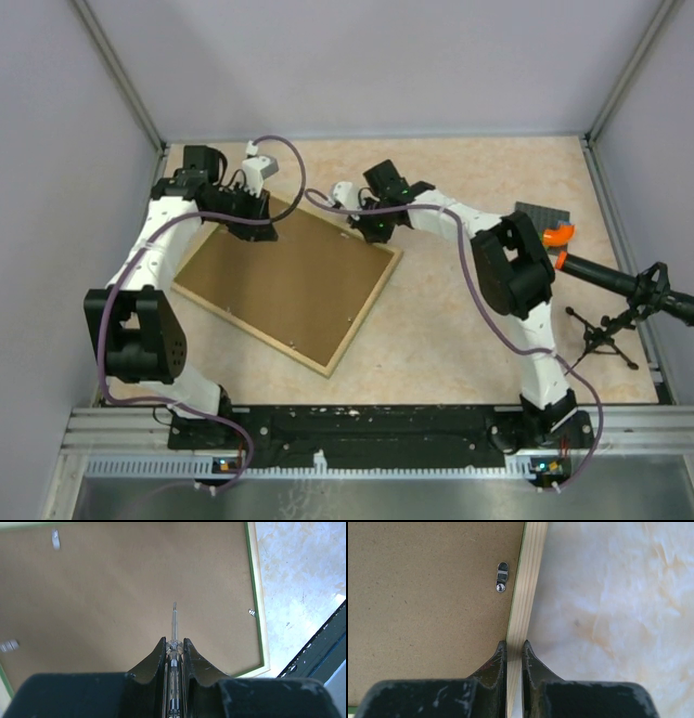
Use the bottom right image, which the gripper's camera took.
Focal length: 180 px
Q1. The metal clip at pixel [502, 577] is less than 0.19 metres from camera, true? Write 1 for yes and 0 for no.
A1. 1

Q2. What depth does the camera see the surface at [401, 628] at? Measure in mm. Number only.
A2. 137

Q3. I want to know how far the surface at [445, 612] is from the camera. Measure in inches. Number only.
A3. 5.4

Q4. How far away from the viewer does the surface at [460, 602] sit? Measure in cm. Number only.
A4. 13.7

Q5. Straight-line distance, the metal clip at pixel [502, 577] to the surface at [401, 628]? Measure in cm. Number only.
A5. 8.9

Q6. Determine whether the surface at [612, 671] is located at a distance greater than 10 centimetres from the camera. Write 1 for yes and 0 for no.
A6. 1

